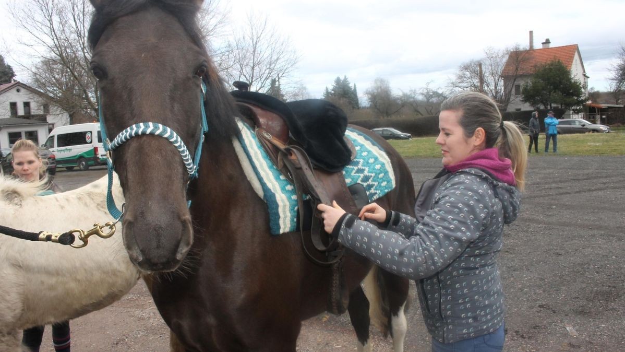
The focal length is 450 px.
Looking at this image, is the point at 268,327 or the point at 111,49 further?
the point at 268,327

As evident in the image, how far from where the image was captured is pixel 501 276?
15.7 feet

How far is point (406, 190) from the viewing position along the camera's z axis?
340 cm

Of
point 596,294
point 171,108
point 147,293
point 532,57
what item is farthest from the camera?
point 532,57

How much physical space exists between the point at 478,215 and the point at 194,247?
115 centimetres

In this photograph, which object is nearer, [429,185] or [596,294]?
[429,185]

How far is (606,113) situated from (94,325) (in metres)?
51.2

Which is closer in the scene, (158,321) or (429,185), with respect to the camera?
(429,185)

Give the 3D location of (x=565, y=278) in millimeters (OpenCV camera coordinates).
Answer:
(2577, 1045, 4624)

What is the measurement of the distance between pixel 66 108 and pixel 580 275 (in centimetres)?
2537

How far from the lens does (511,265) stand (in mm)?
5120

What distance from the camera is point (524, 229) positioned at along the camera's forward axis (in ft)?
22.1

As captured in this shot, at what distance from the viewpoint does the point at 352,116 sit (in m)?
50.2

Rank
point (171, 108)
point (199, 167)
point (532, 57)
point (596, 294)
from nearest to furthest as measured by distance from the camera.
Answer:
point (171, 108), point (199, 167), point (596, 294), point (532, 57)

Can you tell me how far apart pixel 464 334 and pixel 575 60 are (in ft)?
216

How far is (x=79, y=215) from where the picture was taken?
10.2 ft

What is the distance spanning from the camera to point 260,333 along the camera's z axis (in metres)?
1.99

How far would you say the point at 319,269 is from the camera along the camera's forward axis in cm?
236

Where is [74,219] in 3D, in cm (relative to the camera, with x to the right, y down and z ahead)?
(-161, 29, 307)

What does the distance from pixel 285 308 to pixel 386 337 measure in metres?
1.67

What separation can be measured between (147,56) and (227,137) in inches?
21.5

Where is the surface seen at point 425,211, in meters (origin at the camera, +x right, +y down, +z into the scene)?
(0.53, 0.16, 2.12)

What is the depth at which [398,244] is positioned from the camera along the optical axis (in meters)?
1.73
